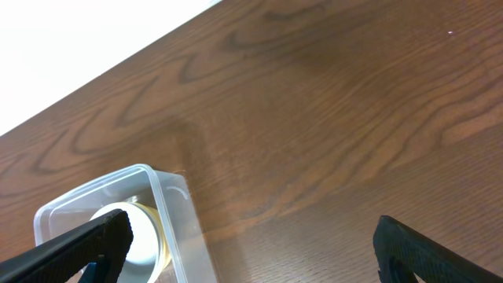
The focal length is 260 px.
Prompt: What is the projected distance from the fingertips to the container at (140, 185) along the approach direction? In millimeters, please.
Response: 229mm

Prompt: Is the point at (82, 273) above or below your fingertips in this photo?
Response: below

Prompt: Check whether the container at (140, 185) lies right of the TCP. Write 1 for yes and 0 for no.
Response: 0

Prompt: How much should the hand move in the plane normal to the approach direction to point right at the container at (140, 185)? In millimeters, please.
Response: left by 156mm; down by 137mm

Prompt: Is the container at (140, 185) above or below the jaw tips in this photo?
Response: above

